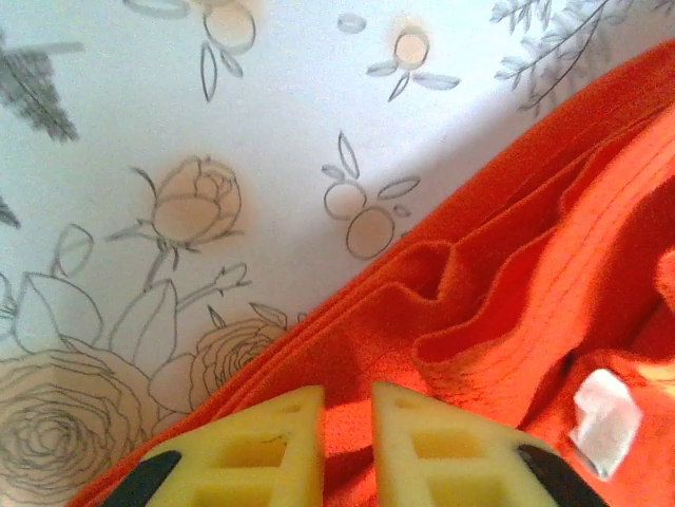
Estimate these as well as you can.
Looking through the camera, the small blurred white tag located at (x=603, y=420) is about ten centimetres away.
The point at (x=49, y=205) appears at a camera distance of eight centimetres.
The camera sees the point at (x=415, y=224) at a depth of ten centimetres.
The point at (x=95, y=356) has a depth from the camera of eight centimetres.
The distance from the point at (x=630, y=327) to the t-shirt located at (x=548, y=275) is four centimetres.
